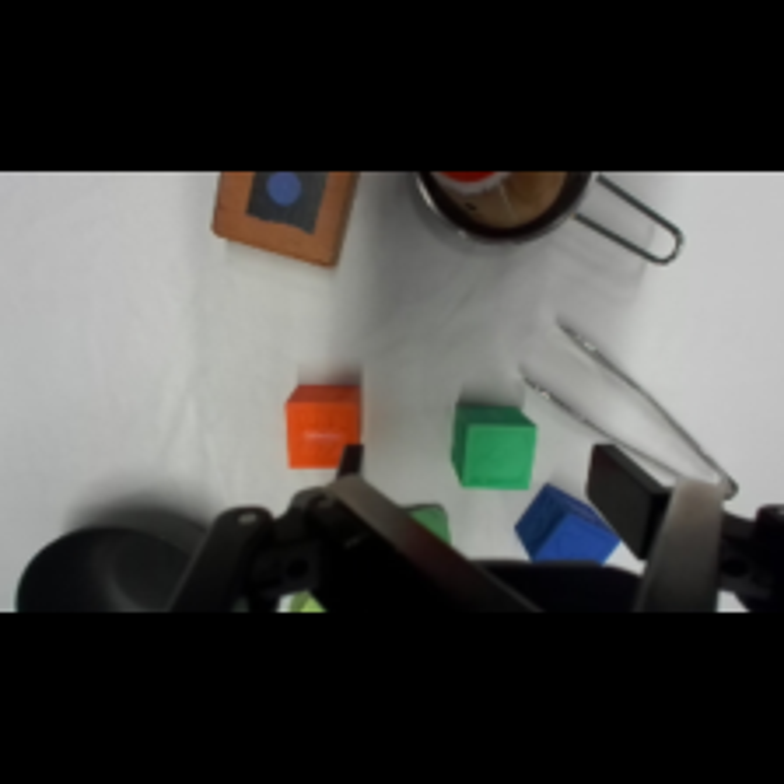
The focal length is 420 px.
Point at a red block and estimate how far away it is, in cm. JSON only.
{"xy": [323, 425], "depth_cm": 33.1}
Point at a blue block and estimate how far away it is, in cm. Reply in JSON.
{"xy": [565, 526], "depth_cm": 36.0}
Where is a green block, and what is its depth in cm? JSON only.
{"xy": [491, 442], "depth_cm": 33.7}
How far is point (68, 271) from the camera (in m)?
0.345
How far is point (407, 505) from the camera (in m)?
0.409
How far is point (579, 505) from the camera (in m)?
0.392
